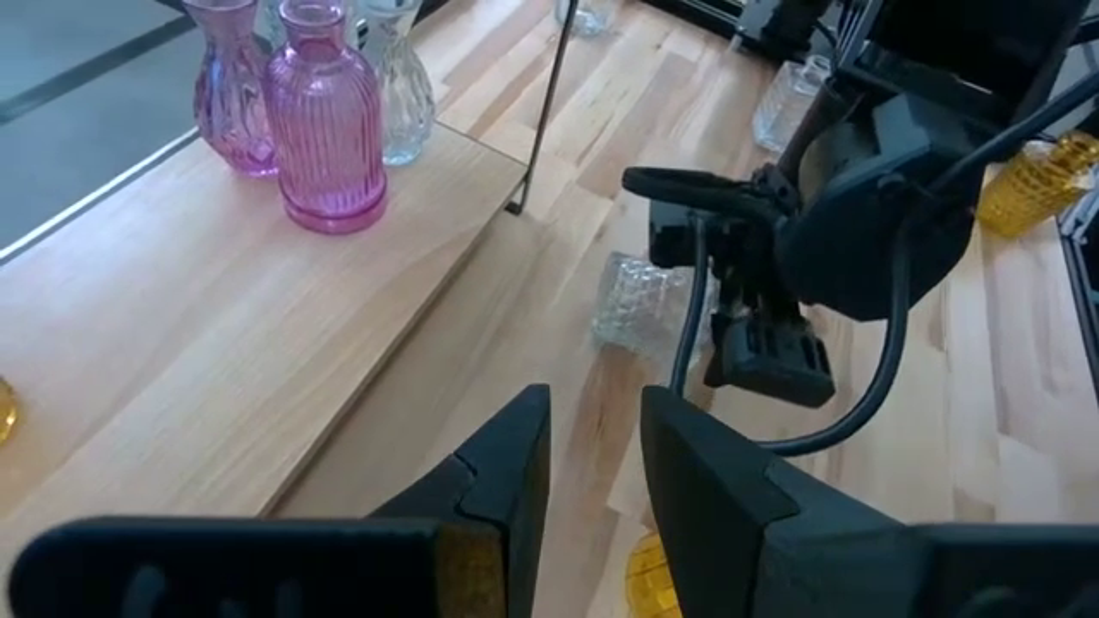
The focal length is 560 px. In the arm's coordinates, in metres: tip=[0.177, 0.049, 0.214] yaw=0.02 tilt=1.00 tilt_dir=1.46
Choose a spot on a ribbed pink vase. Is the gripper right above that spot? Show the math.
Ribbed pink vase: at (318, 84)
Going straight down, the gripper lands at: (490, 608)
Offset right in the picture ≈ -0.117 m
Offset up in the picture ≈ 0.213 m
Picture right, in the arm's axes = (cos(yaw), sin(yaw)) = (cos(0.02), sin(0.02)) = (1.000, 0.020)
Picture up, in the arm's axes = (-sin(yaw), cos(yaw)) = (-0.020, 1.000)
Move = offset right × picture right + offset up × picture up = -0.117 × (1.000, 0.020) + 0.213 × (-0.020, 1.000) = (-0.121, 0.211) m
Goal = tip + move = (0.177, 0.049) + (-0.121, 0.211) = (0.056, 0.260) m
Length of the move = √((-0.121)² + 0.211²) = 0.243 m
Lined up (within 0.02 m)? 0.243 ≥ 0.02, so no
